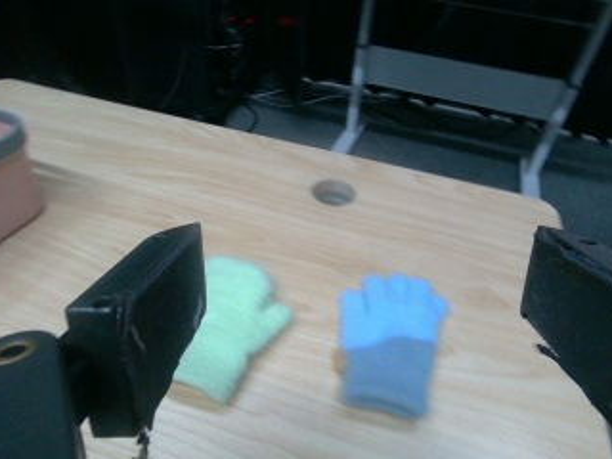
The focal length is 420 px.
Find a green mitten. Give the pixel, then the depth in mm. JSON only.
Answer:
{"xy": [234, 324], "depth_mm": 304}

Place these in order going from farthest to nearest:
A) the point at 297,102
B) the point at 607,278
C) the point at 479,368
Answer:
the point at 297,102 > the point at 479,368 > the point at 607,278

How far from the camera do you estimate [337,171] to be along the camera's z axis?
0.502 meters

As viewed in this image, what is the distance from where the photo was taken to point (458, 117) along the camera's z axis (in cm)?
197.1

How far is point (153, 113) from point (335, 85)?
1592 millimetres

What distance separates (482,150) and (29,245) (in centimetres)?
176.0

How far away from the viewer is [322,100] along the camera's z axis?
205.3 centimetres

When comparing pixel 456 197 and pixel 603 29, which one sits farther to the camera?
pixel 603 29

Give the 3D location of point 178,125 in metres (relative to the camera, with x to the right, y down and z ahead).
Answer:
(-0.170, -0.141, 0.566)

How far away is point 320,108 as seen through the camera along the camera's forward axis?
6.534 ft

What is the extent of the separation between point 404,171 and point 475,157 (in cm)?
136.8

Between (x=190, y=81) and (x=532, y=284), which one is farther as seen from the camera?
(x=190, y=81)

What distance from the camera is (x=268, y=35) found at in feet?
6.083

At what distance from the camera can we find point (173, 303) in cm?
7.6

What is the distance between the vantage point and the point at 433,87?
1580 millimetres

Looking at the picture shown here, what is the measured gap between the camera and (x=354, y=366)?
0.951 ft

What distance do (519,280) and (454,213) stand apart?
4.07 inches

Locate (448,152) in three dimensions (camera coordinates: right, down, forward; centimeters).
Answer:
(60.6, -32.9, 173.9)
